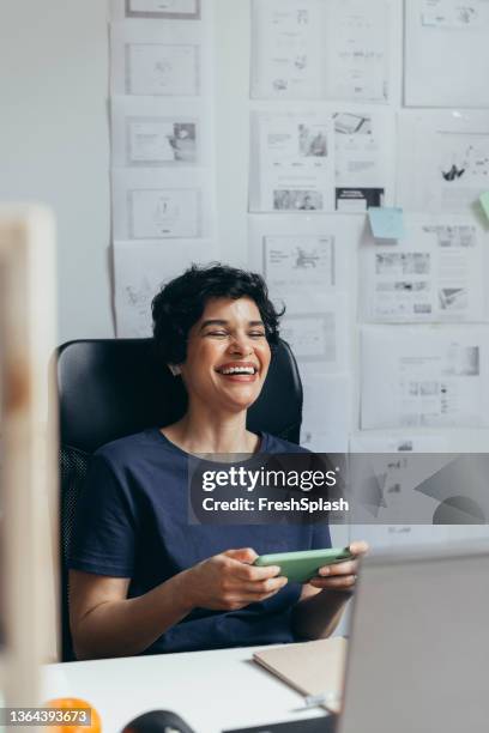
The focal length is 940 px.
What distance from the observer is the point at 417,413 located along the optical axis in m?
2.27

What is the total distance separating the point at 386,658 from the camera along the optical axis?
693 millimetres

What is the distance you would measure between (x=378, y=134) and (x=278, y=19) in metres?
0.35

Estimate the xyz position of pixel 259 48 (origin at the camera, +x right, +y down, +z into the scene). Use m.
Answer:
(0.03, -0.72, 2.13)

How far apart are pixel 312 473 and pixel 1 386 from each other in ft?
4.89

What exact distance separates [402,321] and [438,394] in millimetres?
201

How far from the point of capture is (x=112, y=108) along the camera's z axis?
2059 mm

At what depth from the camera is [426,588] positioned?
0.68 meters

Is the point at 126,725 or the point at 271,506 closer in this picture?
the point at 126,725

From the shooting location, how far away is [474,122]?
227 cm

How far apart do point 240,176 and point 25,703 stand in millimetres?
1839

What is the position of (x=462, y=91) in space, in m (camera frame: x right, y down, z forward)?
(0.53, -0.66, 2.26)

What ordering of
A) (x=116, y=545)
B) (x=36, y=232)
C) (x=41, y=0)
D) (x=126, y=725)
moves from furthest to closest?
(x=41, y=0)
(x=116, y=545)
(x=126, y=725)
(x=36, y=232)

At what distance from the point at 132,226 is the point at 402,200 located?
25.5 inches

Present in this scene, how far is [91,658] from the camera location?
5.03 ft

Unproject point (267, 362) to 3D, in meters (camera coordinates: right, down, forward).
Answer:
(0.04, -0.01, 1.78)

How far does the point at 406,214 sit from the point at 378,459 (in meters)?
0.59

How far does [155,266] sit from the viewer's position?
2.09 m

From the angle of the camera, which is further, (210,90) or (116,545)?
(210,90)

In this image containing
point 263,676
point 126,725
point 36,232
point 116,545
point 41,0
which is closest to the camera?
point 36,232

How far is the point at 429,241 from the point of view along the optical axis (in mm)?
2258

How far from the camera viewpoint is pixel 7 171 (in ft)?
6.66

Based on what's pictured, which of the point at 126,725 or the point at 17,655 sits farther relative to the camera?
the point at 126,725
